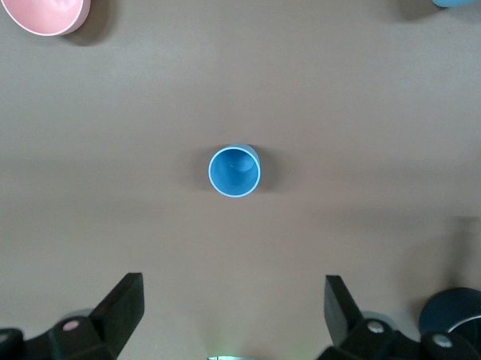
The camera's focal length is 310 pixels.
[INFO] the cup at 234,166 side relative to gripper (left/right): Left.
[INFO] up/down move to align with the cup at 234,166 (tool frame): 0.018 meters up.
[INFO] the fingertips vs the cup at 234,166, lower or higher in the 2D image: Lower.
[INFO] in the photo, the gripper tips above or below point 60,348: Above.
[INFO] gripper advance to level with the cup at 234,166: 0.413 meters.
